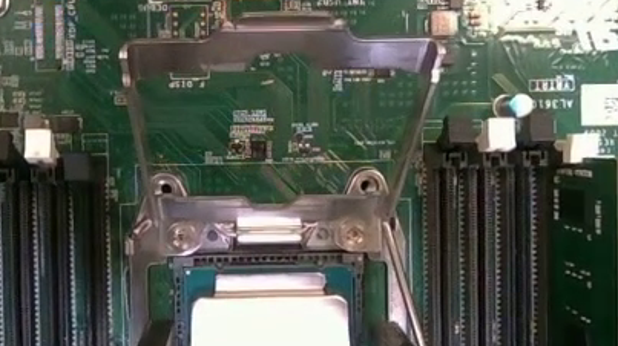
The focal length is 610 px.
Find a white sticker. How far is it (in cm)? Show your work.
Pixel: (603, 100)
Opposite edges: (604, 84), (604, 126)
Size in pixels = 126 - 84 = 42 px
True size: about 1.1 cm
Depth = focal length * true size / size in pixels = 610 * 1.1 / 42 = 16.0 cm
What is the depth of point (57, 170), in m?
0.155
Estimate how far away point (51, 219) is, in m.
0.164
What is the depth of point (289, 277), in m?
0.161
